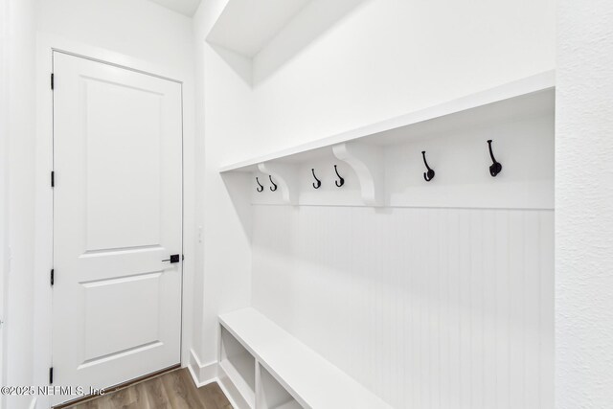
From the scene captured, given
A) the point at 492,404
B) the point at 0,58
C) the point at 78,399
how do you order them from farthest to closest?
the point at 78,399 > the point at 0,58 > the point at 492,404

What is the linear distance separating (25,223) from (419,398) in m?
1.96

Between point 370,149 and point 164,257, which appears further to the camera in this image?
point 164,257

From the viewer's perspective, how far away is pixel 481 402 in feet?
2.68

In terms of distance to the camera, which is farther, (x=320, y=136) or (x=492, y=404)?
(x=320, y=136)

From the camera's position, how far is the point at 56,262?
1.70 m

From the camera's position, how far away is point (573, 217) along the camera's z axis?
15.7 inches

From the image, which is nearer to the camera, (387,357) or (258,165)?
(387,357)

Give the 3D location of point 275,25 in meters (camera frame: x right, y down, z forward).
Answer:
(-0.20, -1.14, 1.74)

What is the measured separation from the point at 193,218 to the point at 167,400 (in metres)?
1.21

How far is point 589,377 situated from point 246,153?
78.9 inches

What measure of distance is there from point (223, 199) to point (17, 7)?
1330mm

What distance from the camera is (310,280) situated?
1.51m

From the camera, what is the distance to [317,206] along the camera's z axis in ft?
4.82

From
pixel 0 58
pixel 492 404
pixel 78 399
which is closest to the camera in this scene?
pixel 492 404

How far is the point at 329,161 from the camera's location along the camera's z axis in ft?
4.52

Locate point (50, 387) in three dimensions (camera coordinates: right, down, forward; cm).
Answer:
(-156, 111, 166)

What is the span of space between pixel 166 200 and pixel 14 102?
978 millimetres

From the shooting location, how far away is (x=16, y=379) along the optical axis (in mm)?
1252

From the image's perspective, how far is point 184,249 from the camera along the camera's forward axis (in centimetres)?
212

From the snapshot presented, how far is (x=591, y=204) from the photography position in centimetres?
38

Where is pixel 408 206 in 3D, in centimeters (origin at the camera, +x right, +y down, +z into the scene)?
(38, 1, 102)

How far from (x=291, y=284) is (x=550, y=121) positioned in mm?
1379
